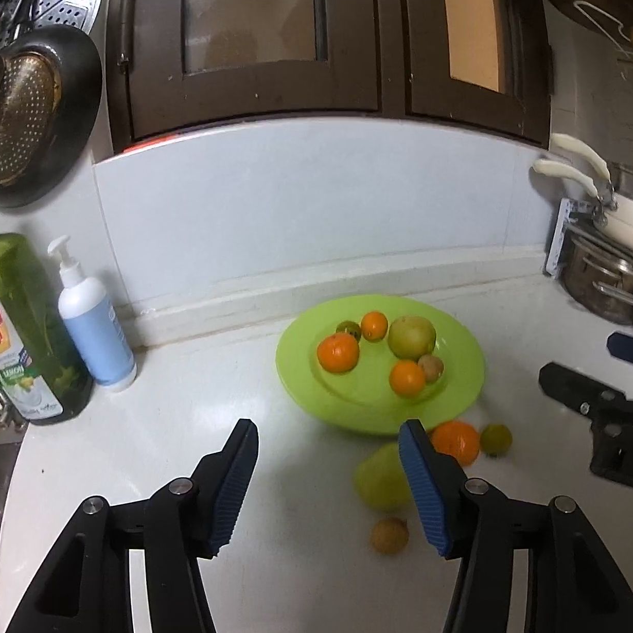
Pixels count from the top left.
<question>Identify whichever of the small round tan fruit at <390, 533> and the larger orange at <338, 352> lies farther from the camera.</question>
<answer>The larger orange.</answer>
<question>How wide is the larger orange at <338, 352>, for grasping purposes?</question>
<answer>Around 4.2 cm.</answer>
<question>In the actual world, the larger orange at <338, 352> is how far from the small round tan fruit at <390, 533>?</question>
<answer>Around 17.7 cm.</answer>
